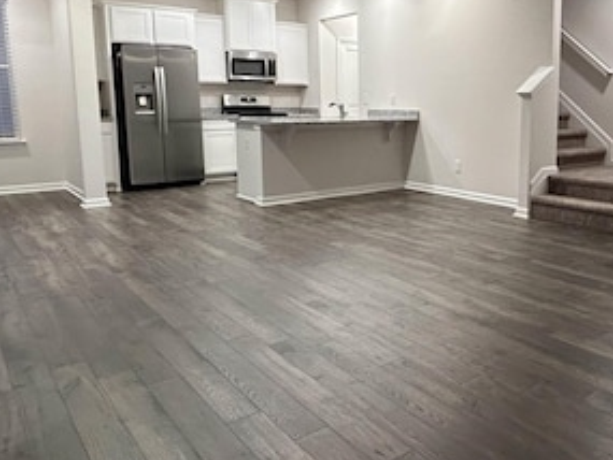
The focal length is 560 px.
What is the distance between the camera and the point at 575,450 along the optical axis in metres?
1.80

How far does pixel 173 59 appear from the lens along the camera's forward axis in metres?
7.44

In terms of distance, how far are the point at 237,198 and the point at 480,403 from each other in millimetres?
4917

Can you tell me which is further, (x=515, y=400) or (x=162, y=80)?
(x=162, y=80)

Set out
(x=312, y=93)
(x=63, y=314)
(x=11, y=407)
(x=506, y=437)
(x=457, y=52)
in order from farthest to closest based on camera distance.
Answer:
(x=312, y=93)
(x=457, y=52)
(x=63, y=314)
(x=11, y=407)
(x=506, y=437)

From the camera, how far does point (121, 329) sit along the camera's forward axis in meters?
3.16

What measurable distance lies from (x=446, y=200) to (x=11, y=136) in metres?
5.39

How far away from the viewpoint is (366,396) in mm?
2276

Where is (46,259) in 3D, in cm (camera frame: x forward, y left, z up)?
(462, 182, -17)

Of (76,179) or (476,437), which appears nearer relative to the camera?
(476,437)

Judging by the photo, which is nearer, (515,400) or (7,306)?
(515,400)

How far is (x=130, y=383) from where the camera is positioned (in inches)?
102

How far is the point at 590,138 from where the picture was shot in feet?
20.0

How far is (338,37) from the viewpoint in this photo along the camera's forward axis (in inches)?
350

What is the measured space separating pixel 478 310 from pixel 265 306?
121 centimetres

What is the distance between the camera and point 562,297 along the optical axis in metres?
3.09

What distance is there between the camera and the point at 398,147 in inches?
275

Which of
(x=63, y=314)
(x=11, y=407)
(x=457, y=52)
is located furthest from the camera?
(x=457, y=52)

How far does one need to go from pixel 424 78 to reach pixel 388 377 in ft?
16.2

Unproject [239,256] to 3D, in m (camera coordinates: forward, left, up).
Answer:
(4.35, 0.43, -0.17)

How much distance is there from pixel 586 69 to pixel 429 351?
5.17 meters

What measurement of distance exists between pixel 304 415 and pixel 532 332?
1.24 meters

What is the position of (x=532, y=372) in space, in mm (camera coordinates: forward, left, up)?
(2305, -987, -612)
